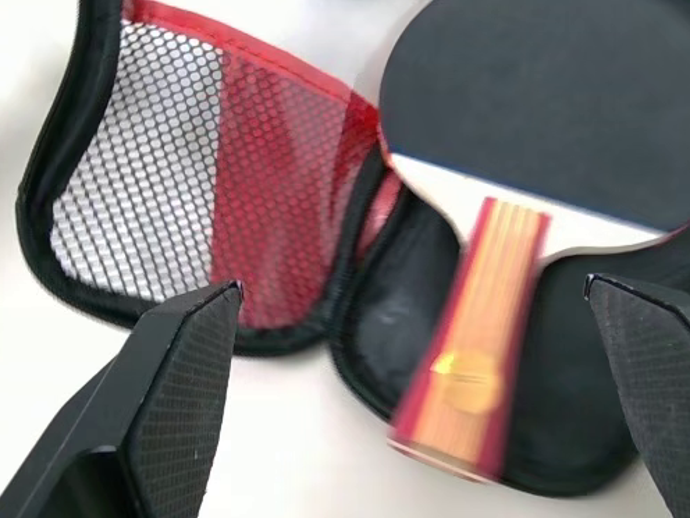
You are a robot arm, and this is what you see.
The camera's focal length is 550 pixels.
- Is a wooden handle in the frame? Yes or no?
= yes
